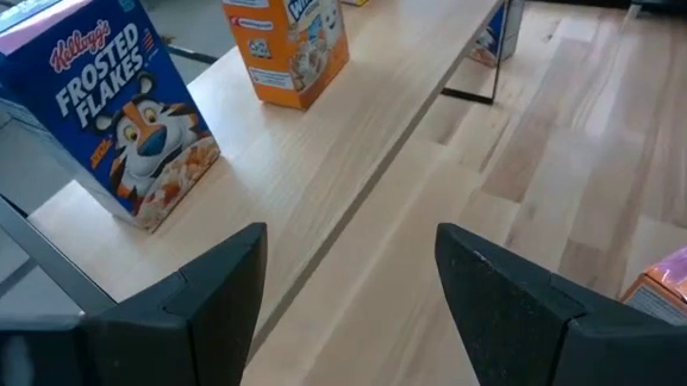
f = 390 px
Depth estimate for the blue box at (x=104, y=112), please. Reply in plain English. Seen from the camera, the blue box at (x=104, y=112) lies at a depth of 18.4 cm.
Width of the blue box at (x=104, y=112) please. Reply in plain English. The estimated width of the blue box at (x=104, y=112) is 7.3 cm.
